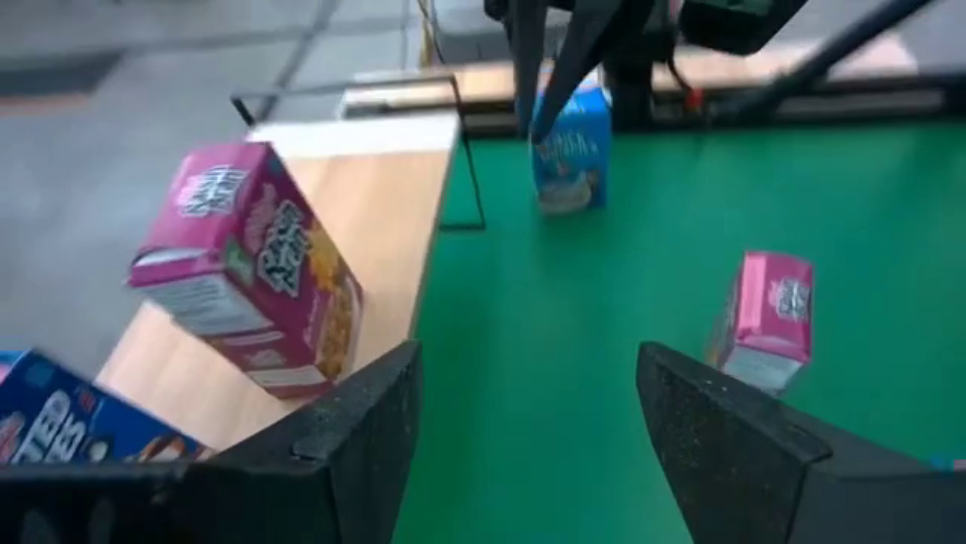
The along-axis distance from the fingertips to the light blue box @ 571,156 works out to 38.2 centimetres.
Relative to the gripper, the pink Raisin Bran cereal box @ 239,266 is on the left.
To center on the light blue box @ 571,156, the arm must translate right.
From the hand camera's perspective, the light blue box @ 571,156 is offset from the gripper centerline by 0.4 centimetres up.
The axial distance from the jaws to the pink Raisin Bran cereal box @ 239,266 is 8.2 centimetres.
